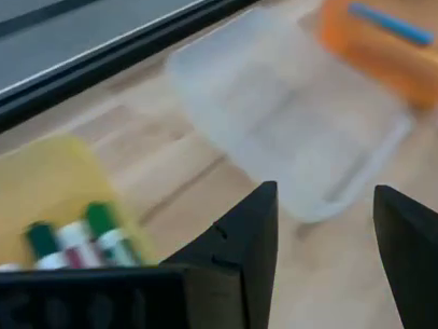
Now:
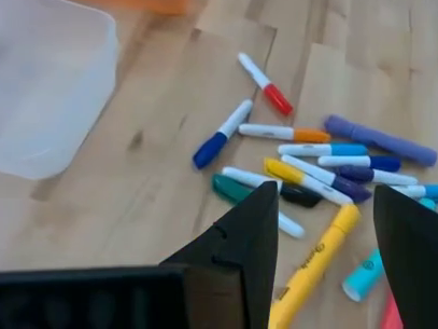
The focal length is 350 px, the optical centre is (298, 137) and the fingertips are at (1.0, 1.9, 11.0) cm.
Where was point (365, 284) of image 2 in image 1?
out of view
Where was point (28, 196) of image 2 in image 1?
[291, 232]
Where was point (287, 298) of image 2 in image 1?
out of view
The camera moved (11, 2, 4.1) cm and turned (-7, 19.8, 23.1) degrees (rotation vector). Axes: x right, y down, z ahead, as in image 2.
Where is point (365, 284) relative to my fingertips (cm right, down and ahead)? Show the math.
Match in image 1: out of view, so can't triangulate
Estimated depth ≈ 26.0 cm
Right of the camera = (x − centre x) × depth / focal length = (365 − 298) × 26.0 / 350 = 5.0 cm
Down from the camera = (y − centre y) × depth / focal length = (284 − 137) × 26.0 / 350 = 10.9 cm
Offset = (right, down, depth) − fingertips = (5.0, 10.9, 26.0) − (1.0, 1.9, 11.0) = (4.0, 9.0, 15.0) cm
If I closed now, would that point be between the fingertips? no
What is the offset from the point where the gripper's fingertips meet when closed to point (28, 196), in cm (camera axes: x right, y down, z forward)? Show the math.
Match in image 1: (291, 232)
Lens distortion: small
With the camera's turn undone = (291, 232) rotated by (7, -19.8, -23.1) degrees = (201, 211)
Shift in x = 201 − 28 = 173 px
Pixels from centre = 201 − 298 = -97 px
Depth = (focal length × move right − pixels from centre × move ahead) / shift = (350 × 11 − (-97) × 4.1) / 173 = (3850 − (-397.7)) / 173 = 4247.7 / 173 = 24.6 cm
Right of the camera ≈ -19.3 cm
Down from the camera ≈ 4.2 cm
Offset = (right, down, depth) − fingertips = (-19.3, 4.2, 24.6) − (1.0, 1.9, 11.0) = (-20.3, 2.3, 13.6) cm
If I closed now, would that point be between the fingertips? no
